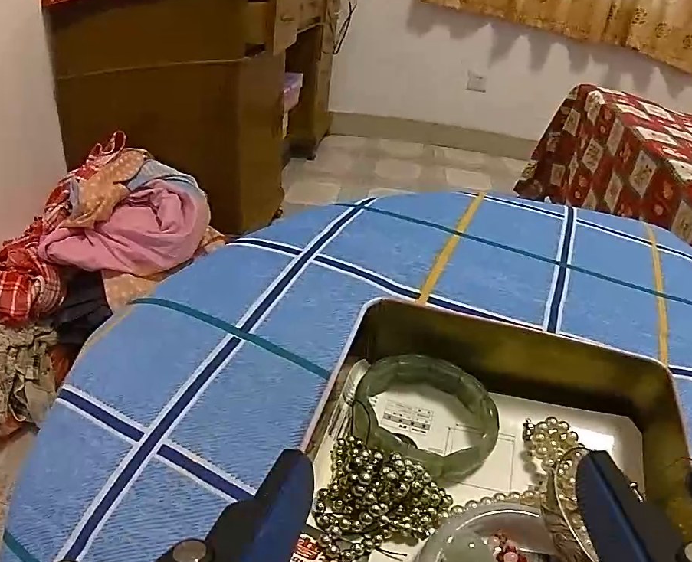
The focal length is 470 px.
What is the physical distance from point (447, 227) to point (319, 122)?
177.0cm

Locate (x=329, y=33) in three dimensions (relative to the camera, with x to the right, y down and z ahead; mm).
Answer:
(-111, -1029, 1777)

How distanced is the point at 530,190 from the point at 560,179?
0.181 meters

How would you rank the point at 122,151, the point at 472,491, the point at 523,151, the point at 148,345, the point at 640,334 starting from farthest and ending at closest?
the point at 523,151 > the point at 122,151 > the point at 640,334 > the point at 148,345 > the point at 472,491

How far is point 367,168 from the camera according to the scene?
193.0cm

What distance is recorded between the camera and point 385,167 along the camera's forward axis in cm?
194.7

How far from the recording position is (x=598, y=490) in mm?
86

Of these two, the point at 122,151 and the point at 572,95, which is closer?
the point at 122,151

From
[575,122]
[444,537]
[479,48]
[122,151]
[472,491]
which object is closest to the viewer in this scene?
[444,537]

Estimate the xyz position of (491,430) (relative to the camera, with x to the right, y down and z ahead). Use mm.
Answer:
(63, 65, 192)

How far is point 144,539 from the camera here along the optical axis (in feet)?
0.494

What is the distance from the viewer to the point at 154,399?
8.13 inches

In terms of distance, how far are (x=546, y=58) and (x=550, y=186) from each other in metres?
0.934

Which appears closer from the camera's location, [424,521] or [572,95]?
[424,521]

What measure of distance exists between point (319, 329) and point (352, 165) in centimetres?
177.3

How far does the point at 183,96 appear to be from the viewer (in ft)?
3.397

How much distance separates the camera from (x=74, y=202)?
918 mm

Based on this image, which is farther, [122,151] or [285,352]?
[122,151]

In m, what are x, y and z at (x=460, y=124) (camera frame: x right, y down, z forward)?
(0.518, -0.763, 2.139)

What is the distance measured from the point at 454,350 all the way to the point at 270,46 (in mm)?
1011

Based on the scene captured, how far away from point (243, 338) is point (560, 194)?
1222 mm

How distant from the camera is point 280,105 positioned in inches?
51.11

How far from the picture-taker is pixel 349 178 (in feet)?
6.053
